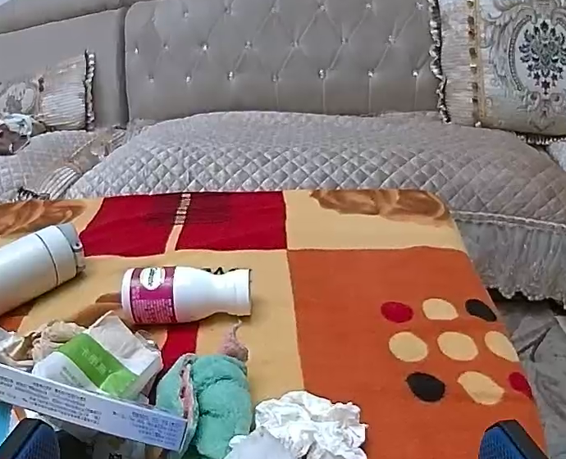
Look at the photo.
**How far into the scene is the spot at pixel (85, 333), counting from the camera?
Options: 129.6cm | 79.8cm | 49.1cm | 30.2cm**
30.2cm

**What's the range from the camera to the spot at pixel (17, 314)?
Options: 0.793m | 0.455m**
0.455m

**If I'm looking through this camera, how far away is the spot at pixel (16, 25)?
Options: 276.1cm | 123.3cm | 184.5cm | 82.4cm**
184.5cm

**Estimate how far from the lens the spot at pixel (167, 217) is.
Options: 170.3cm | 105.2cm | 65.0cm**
65.0cm

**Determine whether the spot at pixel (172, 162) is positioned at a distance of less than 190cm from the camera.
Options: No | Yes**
Yes

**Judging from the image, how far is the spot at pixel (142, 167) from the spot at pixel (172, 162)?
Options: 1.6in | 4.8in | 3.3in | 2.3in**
3.3in

